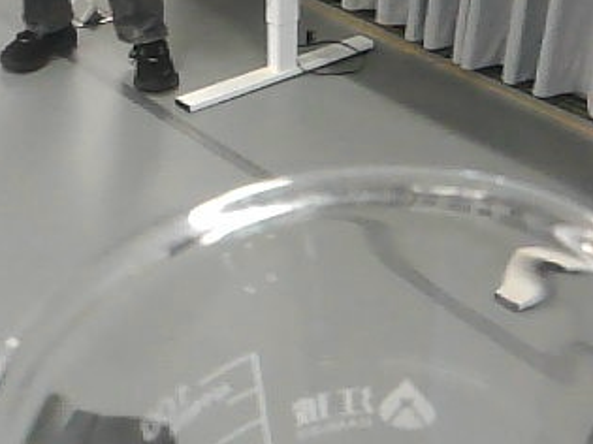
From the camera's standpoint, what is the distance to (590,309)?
10.5 centimetres

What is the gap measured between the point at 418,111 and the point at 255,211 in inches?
90.94

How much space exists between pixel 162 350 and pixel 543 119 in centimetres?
235.9

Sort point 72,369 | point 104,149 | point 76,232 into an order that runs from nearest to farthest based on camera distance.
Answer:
point 72,369 < point 76,232 < point 104,149

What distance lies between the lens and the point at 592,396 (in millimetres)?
105

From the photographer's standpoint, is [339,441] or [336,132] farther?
[336,132]

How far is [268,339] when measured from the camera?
11.3 cm

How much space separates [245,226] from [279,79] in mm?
2410

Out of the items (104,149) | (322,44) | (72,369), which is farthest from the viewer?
(322,44)

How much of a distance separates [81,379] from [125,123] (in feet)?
7.311

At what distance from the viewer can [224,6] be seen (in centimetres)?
293.8

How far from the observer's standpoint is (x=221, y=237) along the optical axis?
107 mm

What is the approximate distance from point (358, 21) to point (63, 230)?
50.53 inches

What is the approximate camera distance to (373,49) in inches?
105.59

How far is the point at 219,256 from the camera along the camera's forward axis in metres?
0.107

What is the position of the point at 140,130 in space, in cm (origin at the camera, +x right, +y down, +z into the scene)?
(-36.6, -21.6, 224.7)

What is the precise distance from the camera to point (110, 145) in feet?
7.164

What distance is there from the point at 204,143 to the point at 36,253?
524 mm

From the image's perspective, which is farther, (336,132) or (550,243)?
(336,132)

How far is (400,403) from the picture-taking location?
0.370 ft

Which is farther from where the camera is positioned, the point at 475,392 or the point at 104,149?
the point at 104,149

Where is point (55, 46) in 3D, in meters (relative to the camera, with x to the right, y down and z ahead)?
(-0.634, -0.468, 2.556)

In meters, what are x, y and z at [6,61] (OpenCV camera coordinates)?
(-0.738, -0.413, 2.486)
